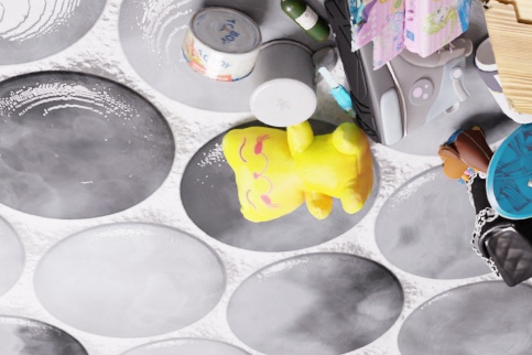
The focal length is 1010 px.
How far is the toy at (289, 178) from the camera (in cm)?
127.5
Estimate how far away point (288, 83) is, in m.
1.176
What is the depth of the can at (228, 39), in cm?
114.9
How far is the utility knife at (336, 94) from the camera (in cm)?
122.5
